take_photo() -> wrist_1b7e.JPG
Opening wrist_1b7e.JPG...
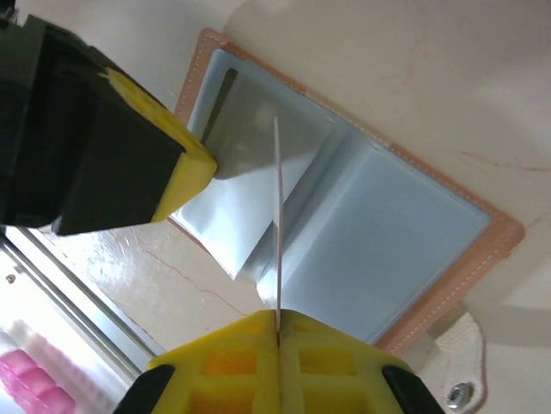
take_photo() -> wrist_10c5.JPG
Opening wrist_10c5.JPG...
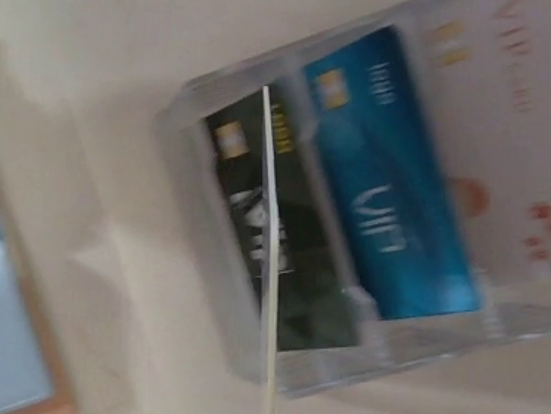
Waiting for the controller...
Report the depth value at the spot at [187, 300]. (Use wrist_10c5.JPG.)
About 22 centimetres

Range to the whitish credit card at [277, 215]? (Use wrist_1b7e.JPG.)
About 16 centimetres

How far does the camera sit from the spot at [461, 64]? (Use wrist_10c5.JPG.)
About 17 centimetres

